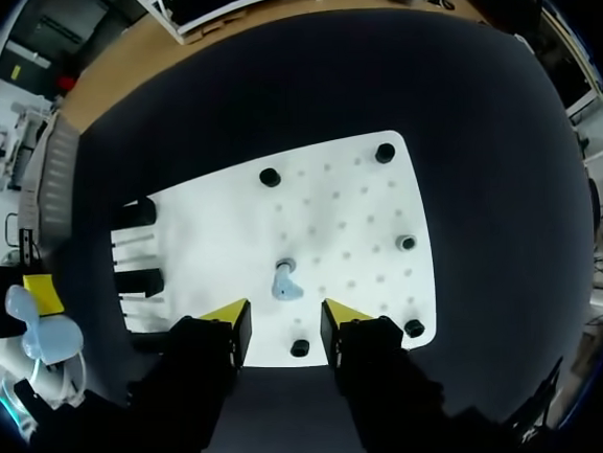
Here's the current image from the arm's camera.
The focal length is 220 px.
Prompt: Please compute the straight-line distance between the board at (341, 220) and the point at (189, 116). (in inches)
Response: 6.9 inches.

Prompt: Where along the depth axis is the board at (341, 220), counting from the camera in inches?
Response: 5.8 inches.

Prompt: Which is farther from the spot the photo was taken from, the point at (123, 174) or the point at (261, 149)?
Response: The point at (123, 174).

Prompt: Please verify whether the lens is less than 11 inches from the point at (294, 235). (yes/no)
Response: Yes.

